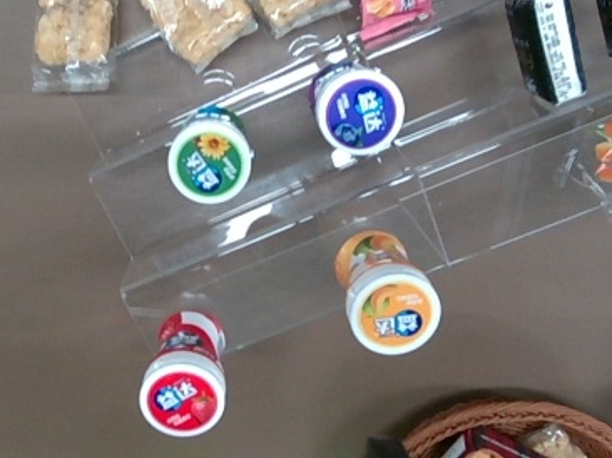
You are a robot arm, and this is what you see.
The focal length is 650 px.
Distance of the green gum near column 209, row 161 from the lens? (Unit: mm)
421 mm
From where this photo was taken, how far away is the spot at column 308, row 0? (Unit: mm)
499 mm
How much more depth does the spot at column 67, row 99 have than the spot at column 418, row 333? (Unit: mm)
155 mm
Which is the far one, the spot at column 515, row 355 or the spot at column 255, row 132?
the spot at column 515, row 355
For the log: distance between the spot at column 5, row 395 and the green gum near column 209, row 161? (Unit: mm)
406 mm
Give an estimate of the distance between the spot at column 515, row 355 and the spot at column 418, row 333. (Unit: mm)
322 mm
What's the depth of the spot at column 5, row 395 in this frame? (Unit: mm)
648 mm
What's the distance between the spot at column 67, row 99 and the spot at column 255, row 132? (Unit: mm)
172 mm
